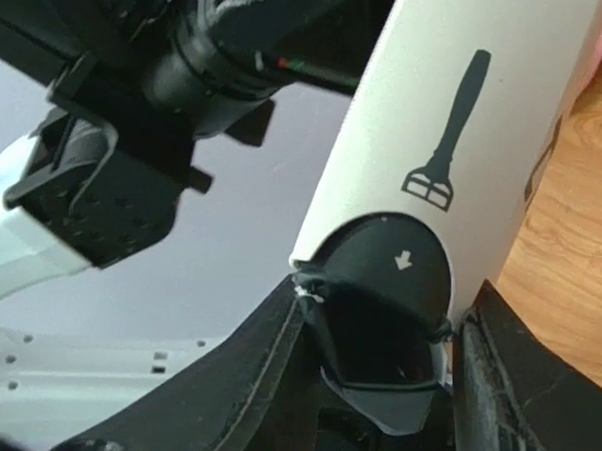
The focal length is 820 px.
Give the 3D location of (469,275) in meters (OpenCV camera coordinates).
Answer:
(0.027, 0.008, 0.128)

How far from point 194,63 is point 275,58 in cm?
7.2

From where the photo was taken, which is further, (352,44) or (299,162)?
(299,162)

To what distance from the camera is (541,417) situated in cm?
8.3

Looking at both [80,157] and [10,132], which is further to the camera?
[10,132]

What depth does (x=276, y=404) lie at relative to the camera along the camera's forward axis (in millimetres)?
92

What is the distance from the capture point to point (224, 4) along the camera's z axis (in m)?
0.232

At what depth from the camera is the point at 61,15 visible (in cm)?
31.3

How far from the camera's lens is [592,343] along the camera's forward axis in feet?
1.588

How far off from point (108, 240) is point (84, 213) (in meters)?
0.020

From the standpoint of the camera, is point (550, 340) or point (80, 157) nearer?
point (80, 157)

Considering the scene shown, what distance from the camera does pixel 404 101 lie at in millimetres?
130

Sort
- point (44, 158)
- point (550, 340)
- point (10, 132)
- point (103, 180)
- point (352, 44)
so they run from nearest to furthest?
1. point (352, 44)
2. point (103, 180)
3. point (44, 158)
4. point (550, 340)
5. point (10, 132)

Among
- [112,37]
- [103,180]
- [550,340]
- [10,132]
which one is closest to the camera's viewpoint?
[112,37]

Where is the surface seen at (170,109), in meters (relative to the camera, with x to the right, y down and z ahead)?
(-0.054, -0.049, 0.350)

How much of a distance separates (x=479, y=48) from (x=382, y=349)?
0.051 m

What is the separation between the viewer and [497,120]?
129 millimetres

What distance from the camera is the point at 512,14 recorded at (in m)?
0.131

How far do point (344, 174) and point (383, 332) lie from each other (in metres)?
0.026

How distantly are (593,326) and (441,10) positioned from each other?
1.321 ft

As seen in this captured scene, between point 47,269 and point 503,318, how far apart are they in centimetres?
33.3

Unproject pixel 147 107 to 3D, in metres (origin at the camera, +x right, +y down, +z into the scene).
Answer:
(-0.064, -0.050, 0.353)

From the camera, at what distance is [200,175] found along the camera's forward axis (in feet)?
1.250
